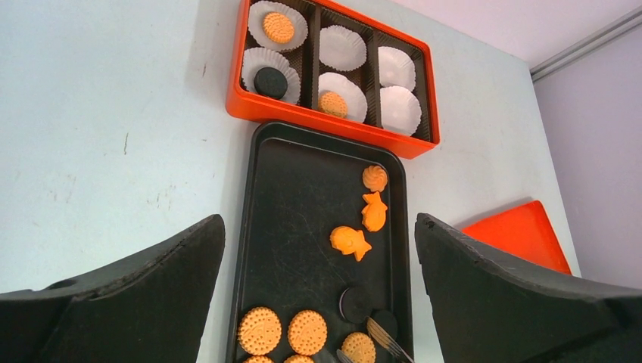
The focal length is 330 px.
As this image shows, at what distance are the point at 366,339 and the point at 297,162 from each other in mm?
246

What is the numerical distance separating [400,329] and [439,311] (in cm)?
35.8

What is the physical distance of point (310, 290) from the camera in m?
0.405

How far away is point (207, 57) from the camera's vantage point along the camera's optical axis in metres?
0.431

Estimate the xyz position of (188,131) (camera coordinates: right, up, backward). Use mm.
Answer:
(-162, 62, -392)

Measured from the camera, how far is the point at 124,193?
0.344 meters

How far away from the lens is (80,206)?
32.3cm

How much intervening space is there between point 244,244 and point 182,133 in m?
0.153

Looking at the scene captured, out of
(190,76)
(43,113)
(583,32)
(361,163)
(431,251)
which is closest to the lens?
(431,251)

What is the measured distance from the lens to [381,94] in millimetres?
537

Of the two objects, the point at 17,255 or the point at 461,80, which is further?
the point at 461,80

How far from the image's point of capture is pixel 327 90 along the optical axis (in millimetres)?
493

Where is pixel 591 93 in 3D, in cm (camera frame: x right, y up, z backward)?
(62.9, 21.0, -75.3)

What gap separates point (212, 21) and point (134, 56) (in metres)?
0.120

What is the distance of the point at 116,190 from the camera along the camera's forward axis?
34.1 centimetres

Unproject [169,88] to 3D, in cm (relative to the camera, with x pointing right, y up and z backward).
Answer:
(-18.7, 11.7, -39.7)

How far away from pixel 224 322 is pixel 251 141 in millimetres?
210

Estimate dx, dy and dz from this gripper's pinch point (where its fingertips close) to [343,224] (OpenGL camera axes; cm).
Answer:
(3.0, -3.9, -30.2)

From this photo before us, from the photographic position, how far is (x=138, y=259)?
92mm

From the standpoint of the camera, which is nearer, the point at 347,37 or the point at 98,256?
the point at 98,256

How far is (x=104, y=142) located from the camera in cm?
34.8

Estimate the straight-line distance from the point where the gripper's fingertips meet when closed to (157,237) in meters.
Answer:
0.266

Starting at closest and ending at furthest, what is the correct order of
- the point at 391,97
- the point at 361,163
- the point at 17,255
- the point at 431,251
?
the point at 431,251 < the point at 17,255 < the point at 361,163 < the point at 391,97

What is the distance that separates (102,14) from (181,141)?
18.0 centimetres

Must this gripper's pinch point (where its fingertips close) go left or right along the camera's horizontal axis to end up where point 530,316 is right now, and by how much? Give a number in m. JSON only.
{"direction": "right", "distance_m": 0.044}

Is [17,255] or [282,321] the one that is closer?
[17,255]

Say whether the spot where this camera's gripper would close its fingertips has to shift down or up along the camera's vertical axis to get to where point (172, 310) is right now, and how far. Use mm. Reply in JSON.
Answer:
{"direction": "down", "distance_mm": 21}
